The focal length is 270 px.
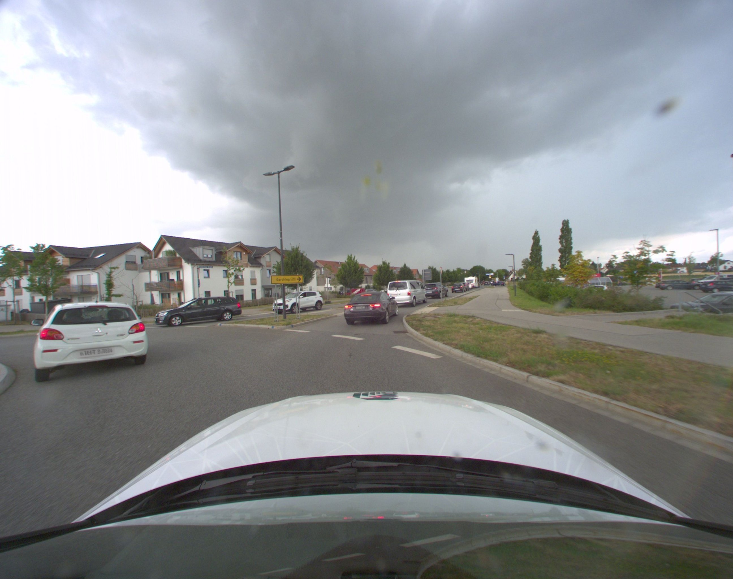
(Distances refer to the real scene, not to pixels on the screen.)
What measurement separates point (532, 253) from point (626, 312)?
250 ft

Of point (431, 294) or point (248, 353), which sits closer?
point (248, 353)

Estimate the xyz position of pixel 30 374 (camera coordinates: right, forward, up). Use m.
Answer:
(-7.01, 5.65, -1.76)

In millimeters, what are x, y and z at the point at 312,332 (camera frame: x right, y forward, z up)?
(-2188, 10206, -1638)

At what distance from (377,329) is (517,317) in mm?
5705

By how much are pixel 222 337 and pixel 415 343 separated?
6.92 metres

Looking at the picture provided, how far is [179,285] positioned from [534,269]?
70826 millimetres

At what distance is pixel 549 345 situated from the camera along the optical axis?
6252 mm

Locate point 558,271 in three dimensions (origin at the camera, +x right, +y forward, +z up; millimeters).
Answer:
(26971, 39623, 2361)

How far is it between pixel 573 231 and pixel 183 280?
293 feet

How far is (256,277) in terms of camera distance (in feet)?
143

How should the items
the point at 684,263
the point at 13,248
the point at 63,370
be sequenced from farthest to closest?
the point at 684,263 → the point at 13,248 → the point at 63,370

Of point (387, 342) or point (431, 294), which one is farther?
point (431, 294)

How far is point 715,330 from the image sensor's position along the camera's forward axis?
6989 mm

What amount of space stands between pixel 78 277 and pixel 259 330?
42917 millimetres

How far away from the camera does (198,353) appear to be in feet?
23.5

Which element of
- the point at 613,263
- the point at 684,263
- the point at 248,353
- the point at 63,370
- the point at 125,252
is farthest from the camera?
the point at 684,263

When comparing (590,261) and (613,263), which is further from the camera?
(590,261)

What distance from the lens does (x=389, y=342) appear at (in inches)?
304

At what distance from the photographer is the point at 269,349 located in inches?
289

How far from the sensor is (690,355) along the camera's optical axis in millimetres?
4981

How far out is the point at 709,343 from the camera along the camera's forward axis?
5.78 m

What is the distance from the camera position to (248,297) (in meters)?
41.9
